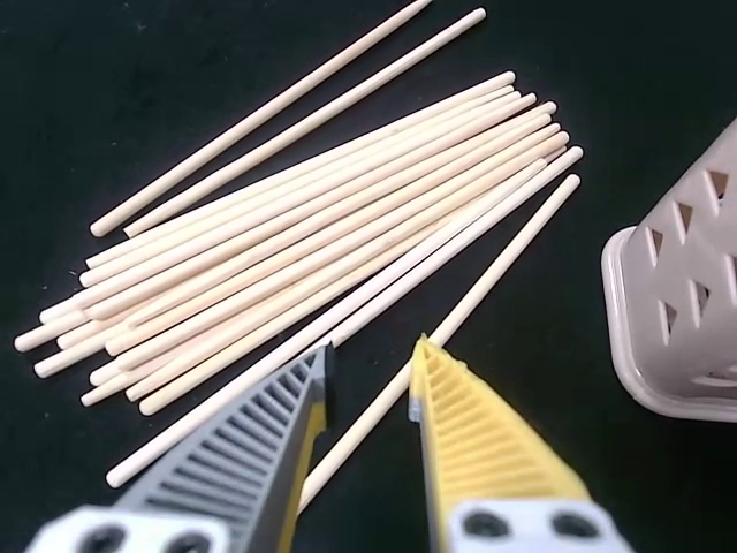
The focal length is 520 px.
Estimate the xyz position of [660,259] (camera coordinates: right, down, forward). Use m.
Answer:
(0.095, -0.003, 0.165)

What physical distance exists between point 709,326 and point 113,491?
0.179 m

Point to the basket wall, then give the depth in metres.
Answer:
[681, 311], 0.152 metres

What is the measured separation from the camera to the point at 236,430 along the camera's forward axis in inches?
3.85

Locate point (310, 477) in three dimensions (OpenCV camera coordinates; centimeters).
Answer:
(-1.4, 6.4, 16.3)

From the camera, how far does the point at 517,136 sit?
0.216 metres

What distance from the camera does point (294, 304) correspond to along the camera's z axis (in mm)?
186

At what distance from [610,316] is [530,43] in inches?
5.41

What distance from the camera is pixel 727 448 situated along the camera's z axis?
0.173 m

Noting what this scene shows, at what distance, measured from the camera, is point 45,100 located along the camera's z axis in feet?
0.737

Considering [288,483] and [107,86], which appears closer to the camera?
[288,483]

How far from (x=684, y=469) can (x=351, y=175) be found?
0.500ft

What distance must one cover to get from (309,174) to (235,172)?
0.030 metres

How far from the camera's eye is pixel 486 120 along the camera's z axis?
0.713 ft

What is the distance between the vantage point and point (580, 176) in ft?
0.709

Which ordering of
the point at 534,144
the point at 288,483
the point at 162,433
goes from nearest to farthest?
the point at 288,483, the point at 162,433, the point at 534,144

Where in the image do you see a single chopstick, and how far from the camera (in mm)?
(485, 289), 192 mm

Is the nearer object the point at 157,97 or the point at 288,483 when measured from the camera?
the point at 288,483

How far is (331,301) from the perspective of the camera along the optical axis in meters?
0.190
